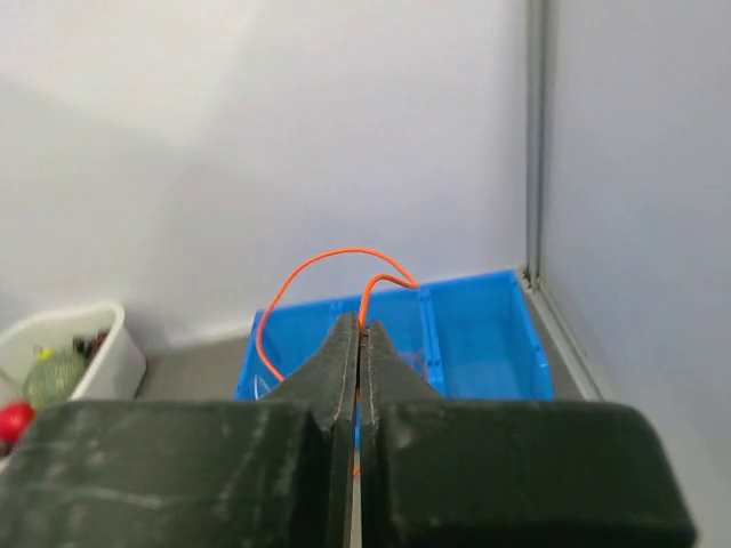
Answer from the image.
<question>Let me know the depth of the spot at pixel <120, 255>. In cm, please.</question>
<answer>83.8</answer>
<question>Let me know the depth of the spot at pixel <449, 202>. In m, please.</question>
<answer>0.820</answer>
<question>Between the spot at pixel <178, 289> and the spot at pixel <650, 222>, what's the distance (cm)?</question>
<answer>81.0</answer>
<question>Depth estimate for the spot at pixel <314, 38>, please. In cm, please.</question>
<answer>63.7</answer>
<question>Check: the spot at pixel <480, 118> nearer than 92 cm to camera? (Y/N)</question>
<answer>Y</answer>
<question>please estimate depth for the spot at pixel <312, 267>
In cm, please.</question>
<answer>88.9</answer>
